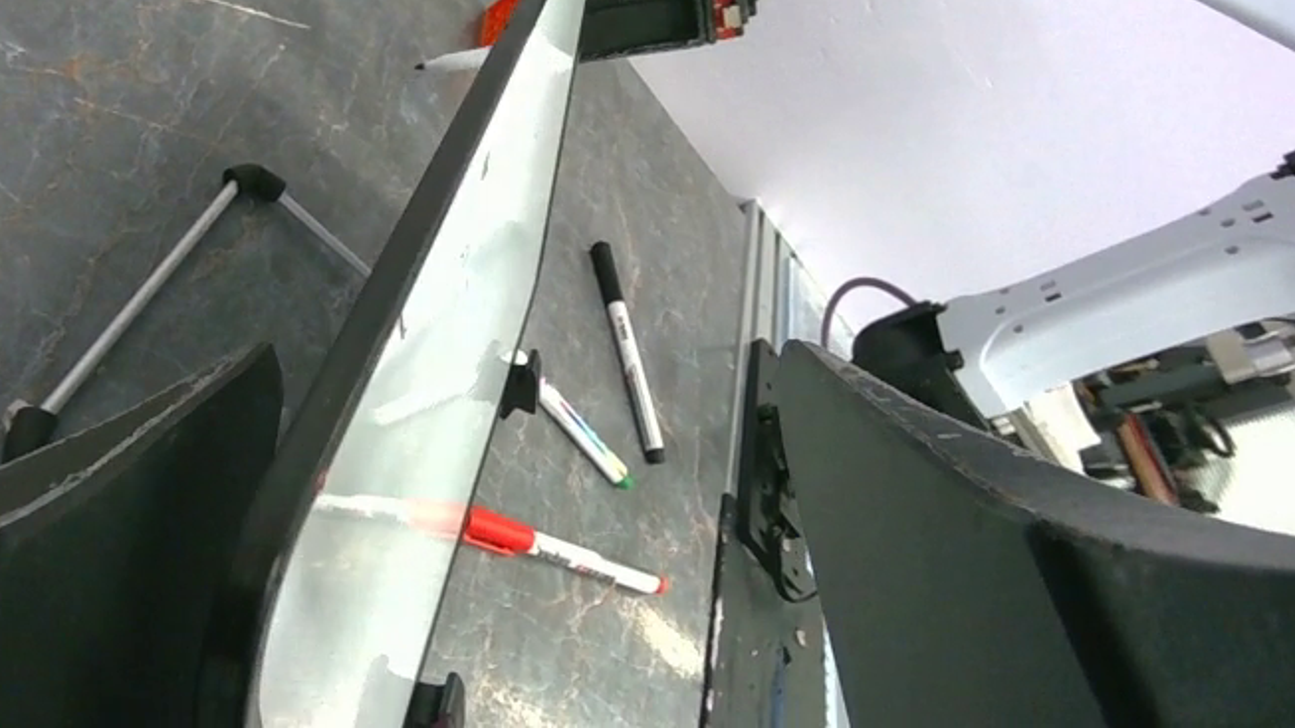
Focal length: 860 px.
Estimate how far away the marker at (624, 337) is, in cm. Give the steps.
Real size ≈ 14.0 cm
Endpoints: (598, 242), (658, 463)
Size in the image = sqrt((658 - 598)^2 + (463 - 242)^2) = 229 px
Distance from the camera = focal length * real size / size in the image = 860 * 14.0 / 229 = 52.6 cm
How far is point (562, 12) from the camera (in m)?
0.241
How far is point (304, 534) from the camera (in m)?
0.094
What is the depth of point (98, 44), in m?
0.321
